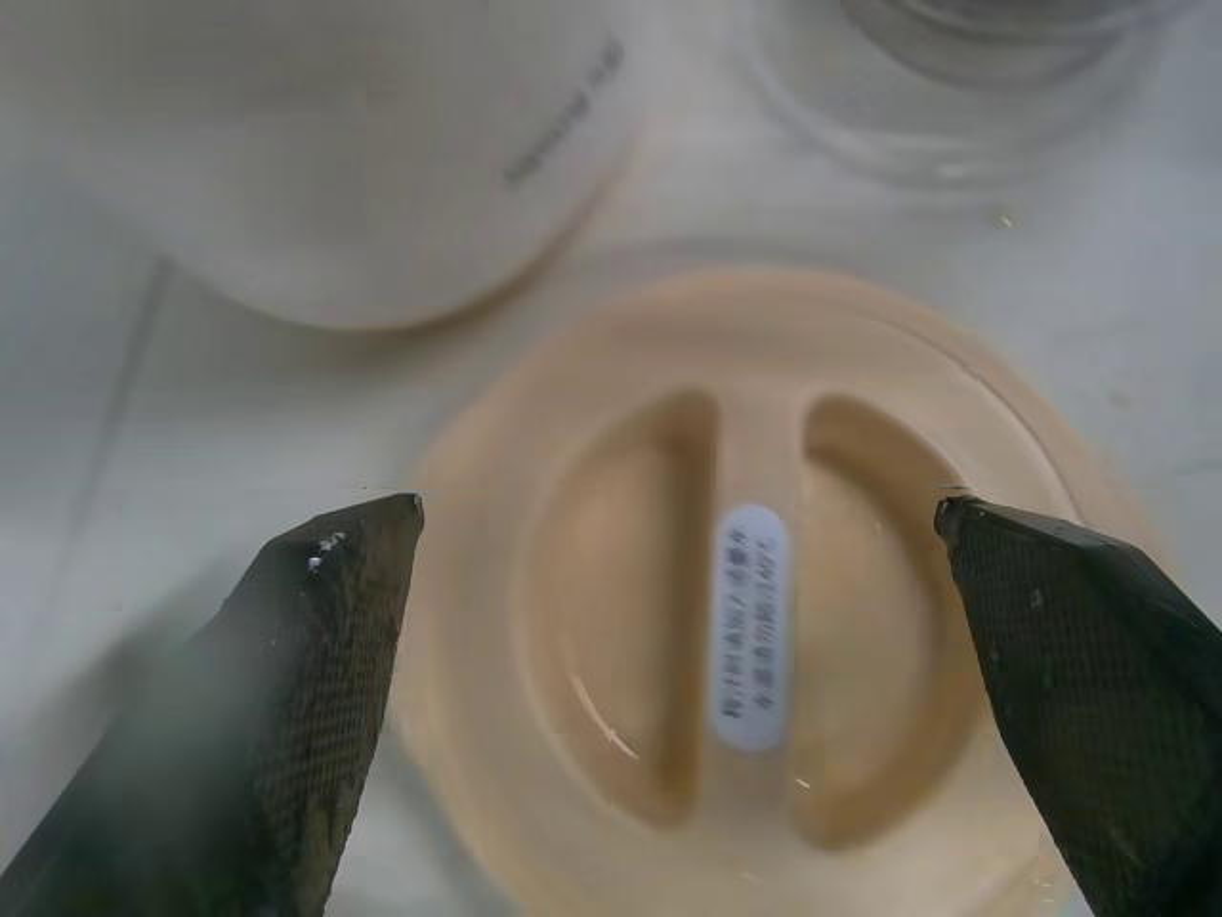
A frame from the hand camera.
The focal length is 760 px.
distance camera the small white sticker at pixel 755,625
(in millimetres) About 123 mm.
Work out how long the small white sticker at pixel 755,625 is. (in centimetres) About 4.0 cm.
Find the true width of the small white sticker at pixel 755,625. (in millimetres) About 12 mm.
